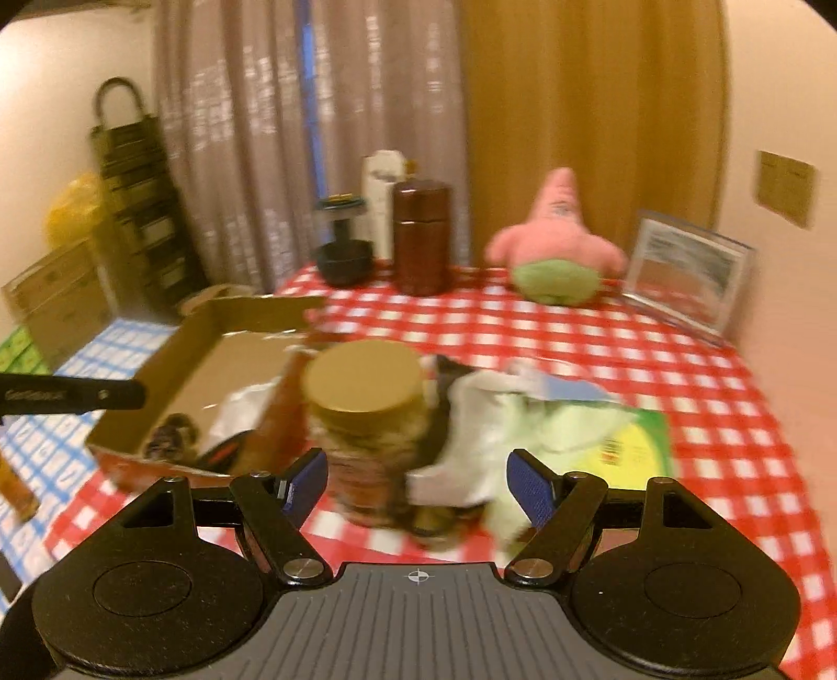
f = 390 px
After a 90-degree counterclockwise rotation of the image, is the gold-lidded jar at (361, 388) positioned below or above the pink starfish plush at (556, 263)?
Below
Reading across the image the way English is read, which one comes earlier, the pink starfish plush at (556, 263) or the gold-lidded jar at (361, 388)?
The gold-lidded jar
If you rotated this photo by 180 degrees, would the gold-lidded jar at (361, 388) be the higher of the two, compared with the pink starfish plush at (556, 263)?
Yes
